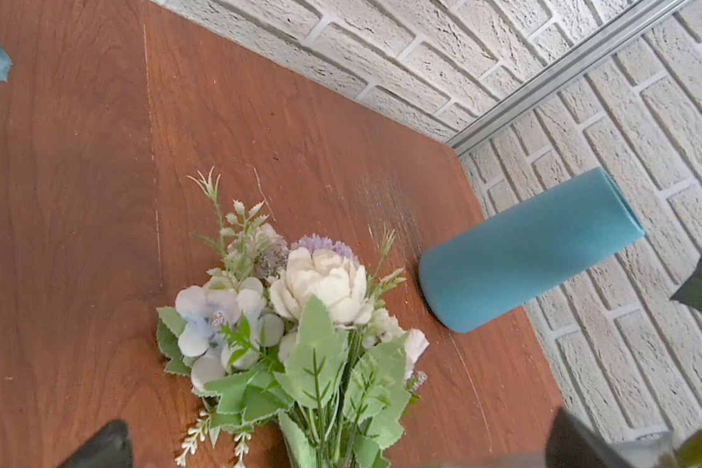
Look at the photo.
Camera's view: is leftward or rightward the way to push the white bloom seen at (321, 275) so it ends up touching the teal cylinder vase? Rightward
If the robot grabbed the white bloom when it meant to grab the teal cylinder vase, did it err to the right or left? Left
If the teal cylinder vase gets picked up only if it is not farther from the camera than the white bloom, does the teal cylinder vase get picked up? No
